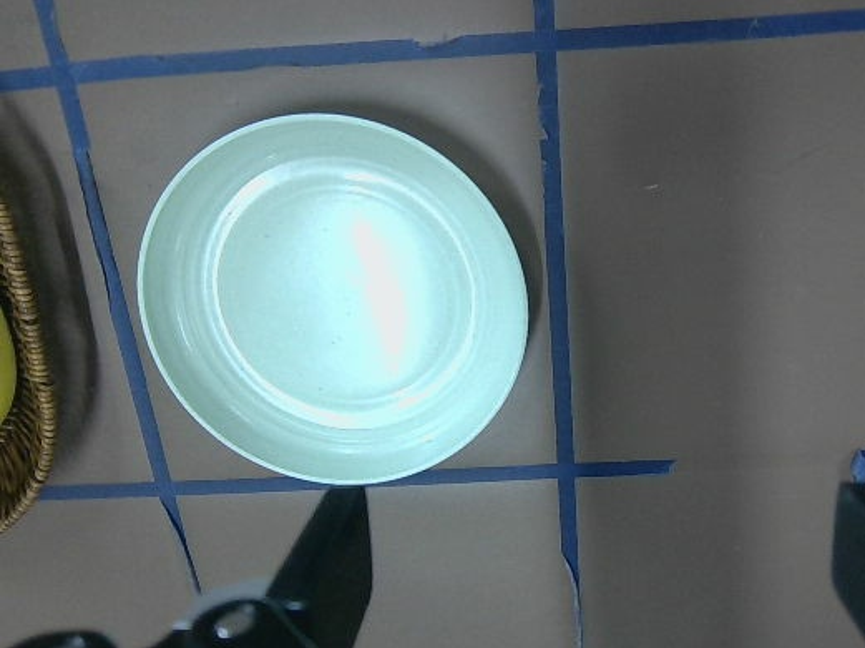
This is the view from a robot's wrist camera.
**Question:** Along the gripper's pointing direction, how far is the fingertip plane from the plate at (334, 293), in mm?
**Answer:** 253 millimeters

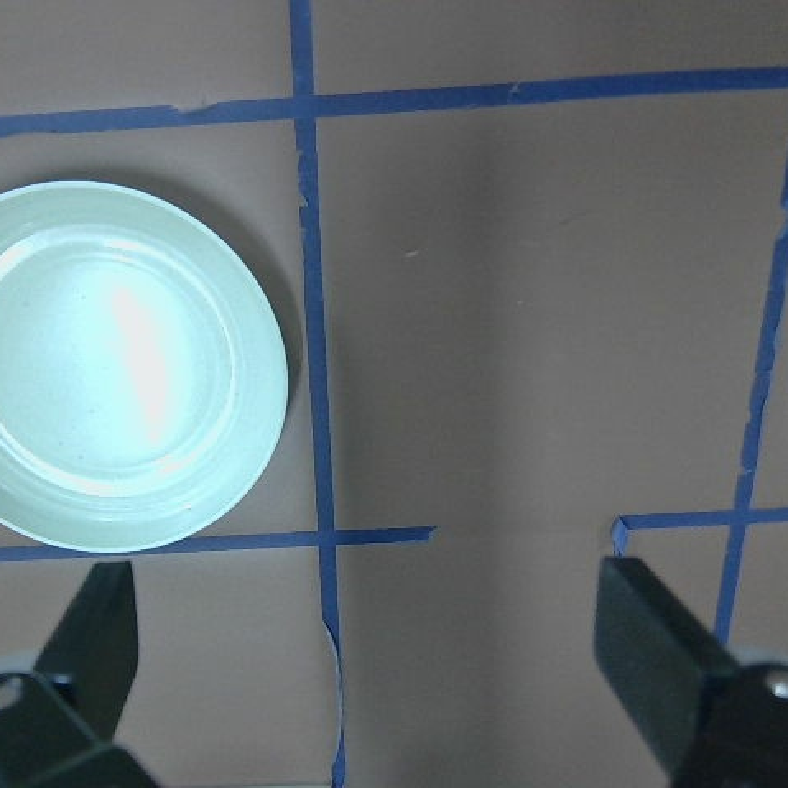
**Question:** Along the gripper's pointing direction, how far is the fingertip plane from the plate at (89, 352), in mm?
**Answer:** 248 millimeters

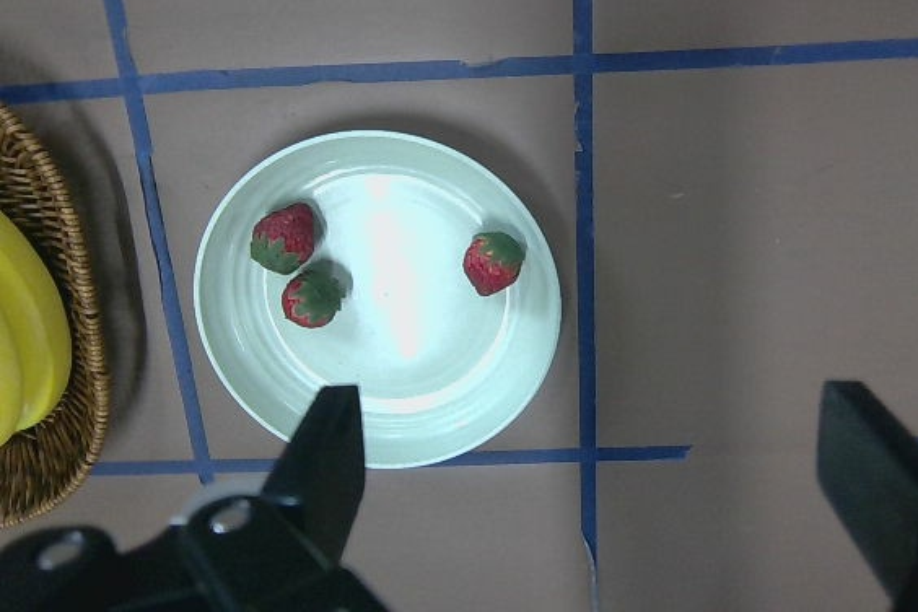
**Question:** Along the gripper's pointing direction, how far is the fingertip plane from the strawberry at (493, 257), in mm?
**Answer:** 232 millimeters

